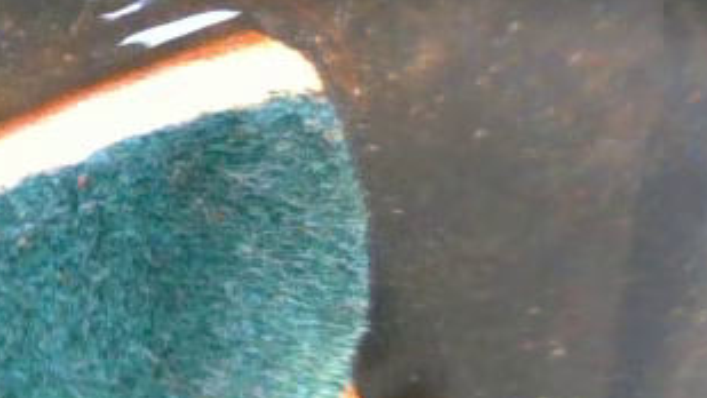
Is the spot at <364, 101> at less than 80 millimetres from the camera?

no

Distance of the spot at <525, 360> from the lens? Give it in millimetres. Use a full sentence.

As far as I can tell, the spot at <525, 360> is 133 millimetres from the camera.

What's the depth to the spot at <525, 67>? Give it in millimetres. Use a full sentence.

The spot at <525, 67> is at a depth of 119 millimetres.

how far away is the spot at <632, 314> from the camera in this shot
Give it in millimetres. Use a full sentence.

The distance between the camera and the spot at <632, 314> comes out to 140 millimetres.

What is the Euclidean distance between the spot at <525, 360> and the spot at <682, 156>? Give it in millimetres. Reply in plain English.

Straight-line distance, the spot at <525, 360> to the spot at <682, 156>: 44 millimetres.

The spot at <472, 380> — depth? Give it in millimetres. Use a full sentence.

In this image, the depth of the spot at <472, 380> is roughly 129 millimetres.

